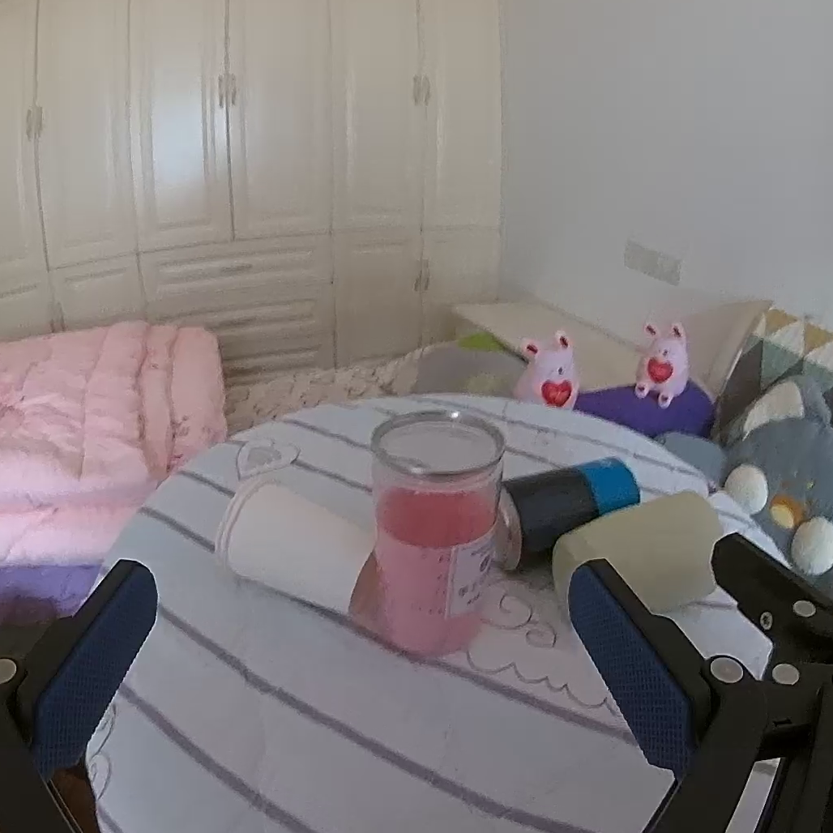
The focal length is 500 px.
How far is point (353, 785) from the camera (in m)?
0.198
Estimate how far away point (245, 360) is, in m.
2.073
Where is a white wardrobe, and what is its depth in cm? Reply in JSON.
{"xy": [225, 130], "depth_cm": 165.0}
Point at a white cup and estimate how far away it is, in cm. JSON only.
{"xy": [290, 544], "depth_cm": 29.3}
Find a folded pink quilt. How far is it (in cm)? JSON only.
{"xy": [23, 446], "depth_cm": 77.5}
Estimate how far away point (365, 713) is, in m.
0.237
